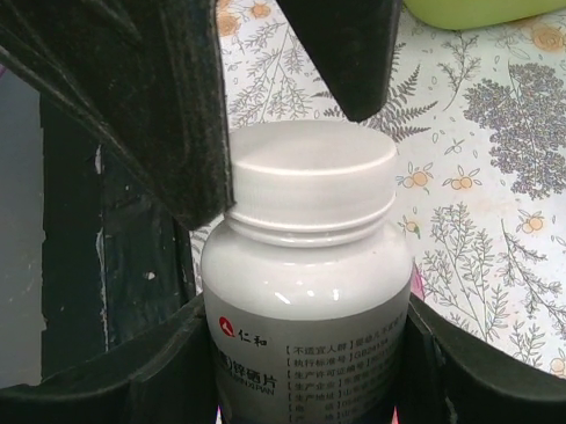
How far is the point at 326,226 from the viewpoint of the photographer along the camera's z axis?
88mm

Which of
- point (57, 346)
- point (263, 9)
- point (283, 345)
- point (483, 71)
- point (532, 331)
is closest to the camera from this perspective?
point (283, 345)

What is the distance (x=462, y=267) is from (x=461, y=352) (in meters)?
0.267

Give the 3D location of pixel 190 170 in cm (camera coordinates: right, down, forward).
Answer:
(-1.7, -0.7, 8.4)

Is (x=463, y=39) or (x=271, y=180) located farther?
(x=463, y=39)

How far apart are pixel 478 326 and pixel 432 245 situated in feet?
0.225

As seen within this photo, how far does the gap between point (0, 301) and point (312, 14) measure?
14.98 inches

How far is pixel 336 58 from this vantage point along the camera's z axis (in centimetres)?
14.6

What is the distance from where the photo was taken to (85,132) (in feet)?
1.488

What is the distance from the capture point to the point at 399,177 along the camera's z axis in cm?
37.2

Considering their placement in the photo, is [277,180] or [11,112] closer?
[277,180]

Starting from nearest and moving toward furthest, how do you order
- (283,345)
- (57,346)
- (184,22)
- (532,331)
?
(184,22) → (283,345) → (532,331) → (57,346)

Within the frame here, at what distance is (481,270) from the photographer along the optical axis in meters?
0.328

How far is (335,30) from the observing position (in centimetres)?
14.2

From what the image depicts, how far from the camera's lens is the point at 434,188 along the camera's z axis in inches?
14.25

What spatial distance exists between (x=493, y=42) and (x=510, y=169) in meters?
0.131

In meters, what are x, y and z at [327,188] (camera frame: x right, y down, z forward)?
(0.008, -0.004, 0.086)

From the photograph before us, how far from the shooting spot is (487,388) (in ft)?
0.208

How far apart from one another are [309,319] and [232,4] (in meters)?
0.464

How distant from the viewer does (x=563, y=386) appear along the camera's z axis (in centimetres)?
6.5

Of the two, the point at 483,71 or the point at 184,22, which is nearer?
the point at 184,22

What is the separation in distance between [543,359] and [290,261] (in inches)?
11.23

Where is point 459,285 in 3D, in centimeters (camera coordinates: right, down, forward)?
(13.1, 5.4, 32.7)
